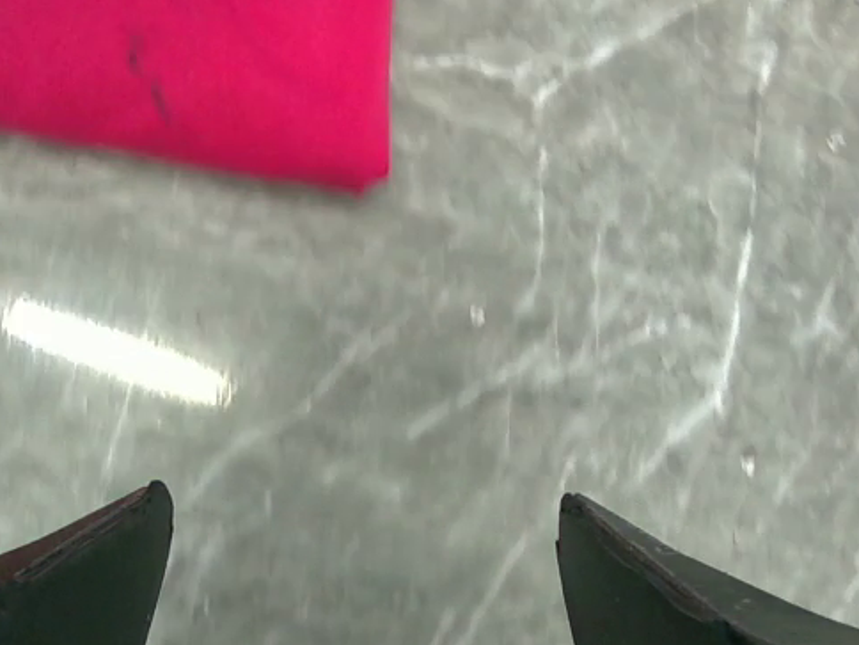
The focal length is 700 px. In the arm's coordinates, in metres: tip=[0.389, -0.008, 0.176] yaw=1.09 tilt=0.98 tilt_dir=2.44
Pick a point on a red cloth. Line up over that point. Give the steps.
Red cloth: at (244, 82)
Spot straight below the gripper: (262, 487)
Gap right in the image ≈ -0.017 m
Gap up in the image ≈ 0.159 m
Image right, in the arm's axes = (cos(yaw), sin(yaw)) = (cos(1.09), sin(1.09)) = (0.462, 0.887)
Image up, in the arm's axes = (-sin(yaw), cos(yaw)) = (-0.887, 0.462)
Move = gap right * image right + gap up * image up = -0.017 * (0.462, 0.887) + 0.159 * (-0.887, 0.462) = (-0.149, 0.058) m
Target = tip + move = (0.389, -0.008) + (-0.149, 0.058) = (0.240, 0.050) m
Length of the move = sqrt((-0.149)^2 + 0.058^2) = 0.160 m
Lined up before moving (within 0.02 m)? 0.160 >= 0.02, so no
